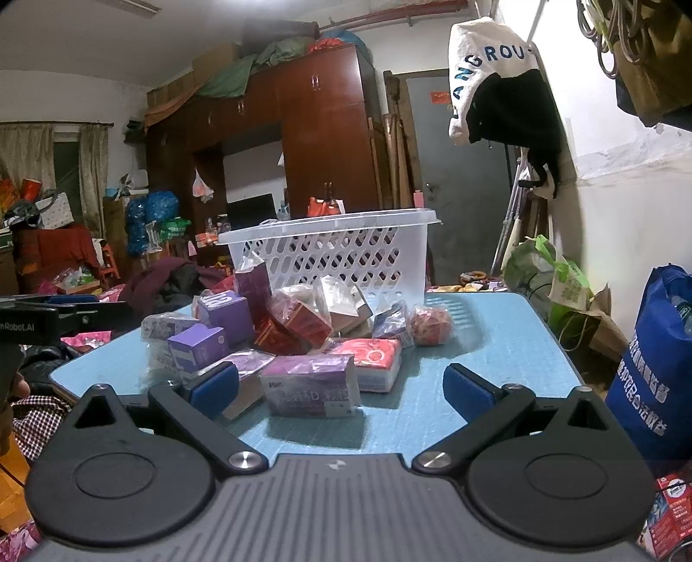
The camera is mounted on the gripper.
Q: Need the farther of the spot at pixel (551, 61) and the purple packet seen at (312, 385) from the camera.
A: The spot at pixel (551, 61).
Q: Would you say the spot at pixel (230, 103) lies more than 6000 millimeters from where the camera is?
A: No.
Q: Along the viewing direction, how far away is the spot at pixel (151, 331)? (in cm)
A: 27.9 centimeters.
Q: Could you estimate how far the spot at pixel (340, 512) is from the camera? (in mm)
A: 45 millimeters.
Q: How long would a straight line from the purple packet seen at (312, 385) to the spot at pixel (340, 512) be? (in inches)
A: 6.6 inches.
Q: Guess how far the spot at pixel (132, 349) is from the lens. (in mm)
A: 376 millimeters.
